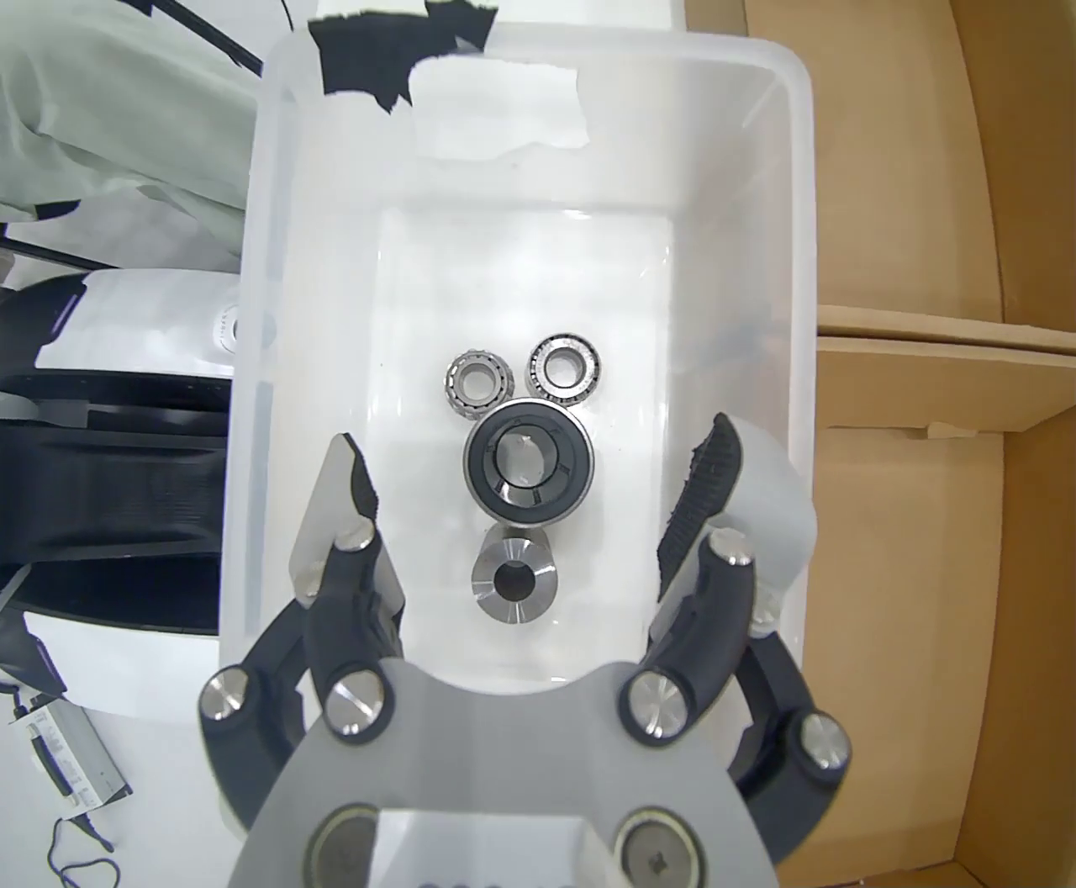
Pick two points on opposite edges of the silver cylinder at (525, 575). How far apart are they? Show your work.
Real span ≈ 3.7 cm
Edge pixels: (473, 570), (557, 579)
Apparent span = sqrt((557 - 473)^2 + (579 - 570)^2) = 84 px
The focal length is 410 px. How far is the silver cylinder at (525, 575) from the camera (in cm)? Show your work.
Depth = focal length * real span / apparent span = 410 * 3.7 / 84 = 18.1 cm
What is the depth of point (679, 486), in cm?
21.4
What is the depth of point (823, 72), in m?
0.223
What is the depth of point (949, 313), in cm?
21.9
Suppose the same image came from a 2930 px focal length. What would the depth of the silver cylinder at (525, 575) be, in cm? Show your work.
Depth = focal length * real span / apparent span = 2930 * 3.7 / 84 = 129.1 cm
